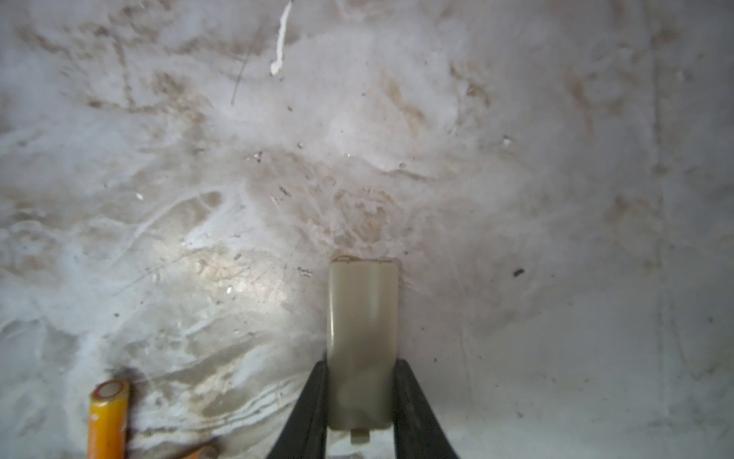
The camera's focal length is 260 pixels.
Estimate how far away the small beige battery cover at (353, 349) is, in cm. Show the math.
Real span ≈ 2.3 cm
Opposite edges: (327, 349), (396, 351)
Span in the image = √((396 − 327)² + (351 − 349)²) = 69 px
Depth = focal length × real span / span in the image = 260 × 2.3 / 69 = 8.7 cm
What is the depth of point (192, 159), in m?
0.082
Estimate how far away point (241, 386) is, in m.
0.097
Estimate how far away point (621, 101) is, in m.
0.078
